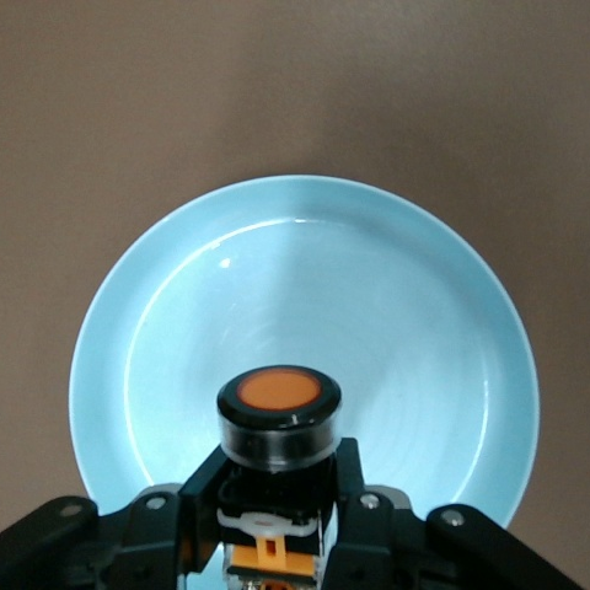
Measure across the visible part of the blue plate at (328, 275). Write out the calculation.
Physical span ≈ 17.7 cm
Edges: (79, 340), (531, 354)
Span in the image = √((531 − 79)² + (354 − 340)²) = 452 px
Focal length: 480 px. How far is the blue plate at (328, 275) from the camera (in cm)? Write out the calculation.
Depth = focal length × physical span / span in the image = 480 × 17.7 / 452 = 18.8 cm
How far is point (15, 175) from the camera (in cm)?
20.6
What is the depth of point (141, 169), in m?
0.203
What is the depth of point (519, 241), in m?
0.197
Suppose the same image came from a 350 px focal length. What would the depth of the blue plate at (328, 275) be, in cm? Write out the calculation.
Depth = focal length × physical span / span in the image = 350 × 17.7 / 452 = 13.7 cm
